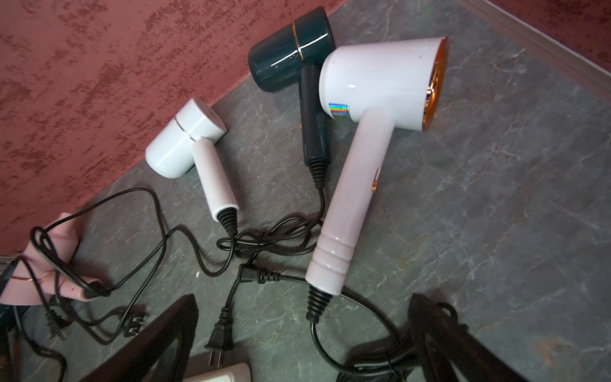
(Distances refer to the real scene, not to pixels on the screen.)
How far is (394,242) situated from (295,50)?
24.5 cm

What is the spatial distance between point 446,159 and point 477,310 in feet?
0.41

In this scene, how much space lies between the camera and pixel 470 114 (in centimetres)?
21.7

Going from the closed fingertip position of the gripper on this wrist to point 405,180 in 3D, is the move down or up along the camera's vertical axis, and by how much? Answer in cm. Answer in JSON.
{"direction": "up", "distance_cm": 5.7}

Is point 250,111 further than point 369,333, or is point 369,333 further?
point 250,111

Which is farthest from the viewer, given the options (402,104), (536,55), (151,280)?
(151,280)

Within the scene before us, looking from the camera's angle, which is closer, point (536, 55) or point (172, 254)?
point (536, 55)

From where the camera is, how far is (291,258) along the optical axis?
24.7 centimetres

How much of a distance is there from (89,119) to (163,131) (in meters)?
0.19

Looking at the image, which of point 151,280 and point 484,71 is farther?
point 151,280

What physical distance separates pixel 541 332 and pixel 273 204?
0.26 meters

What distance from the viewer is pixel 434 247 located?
19.4 centimetres

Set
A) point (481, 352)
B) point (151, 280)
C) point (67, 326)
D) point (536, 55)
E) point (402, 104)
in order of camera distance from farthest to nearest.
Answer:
1. point (67, 326)
2. point (151, 280)
3. point (536, 55)
4. point (402, 104)
5. point (481, 352)

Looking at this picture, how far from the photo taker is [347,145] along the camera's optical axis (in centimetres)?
26.5

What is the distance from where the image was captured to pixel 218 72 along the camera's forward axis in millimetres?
399

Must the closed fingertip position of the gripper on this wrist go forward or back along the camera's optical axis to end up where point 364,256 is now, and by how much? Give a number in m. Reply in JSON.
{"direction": "forward", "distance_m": 0.120}

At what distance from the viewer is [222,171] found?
0.30 metres

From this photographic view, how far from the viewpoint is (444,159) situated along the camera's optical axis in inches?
8.42

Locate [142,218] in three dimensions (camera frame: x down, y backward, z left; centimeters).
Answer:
(5.3, -39.2, 29.1)

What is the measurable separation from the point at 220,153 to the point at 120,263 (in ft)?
0.83

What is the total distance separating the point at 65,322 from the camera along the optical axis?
37.0cm

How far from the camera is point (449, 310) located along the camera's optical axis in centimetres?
17.5

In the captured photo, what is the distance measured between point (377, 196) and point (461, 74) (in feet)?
0.51

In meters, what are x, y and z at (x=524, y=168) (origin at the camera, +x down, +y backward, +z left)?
(-0.015, -0.185, -0.193)

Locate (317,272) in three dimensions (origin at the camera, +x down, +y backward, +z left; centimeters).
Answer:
(6.7, -18.1, -1.4)

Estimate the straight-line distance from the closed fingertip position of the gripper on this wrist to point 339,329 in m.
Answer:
0.14

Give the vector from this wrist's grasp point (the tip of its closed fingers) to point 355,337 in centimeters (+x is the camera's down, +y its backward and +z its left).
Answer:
(7.8, -10.1, -4.9)
